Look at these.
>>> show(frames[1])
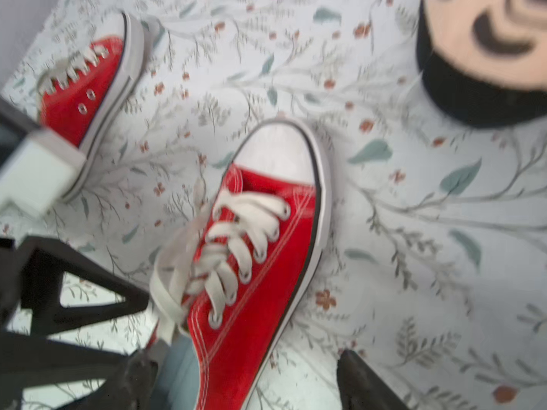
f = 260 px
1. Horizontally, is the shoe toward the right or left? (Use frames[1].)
left
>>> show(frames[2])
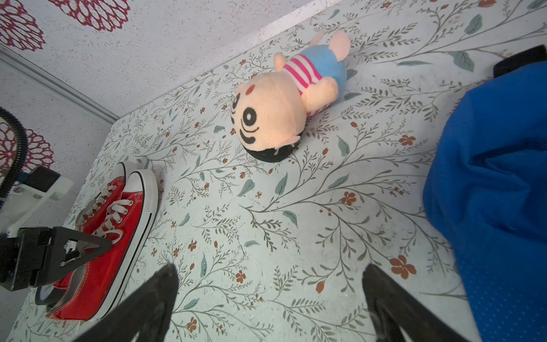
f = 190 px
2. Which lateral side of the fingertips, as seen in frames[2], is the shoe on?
left
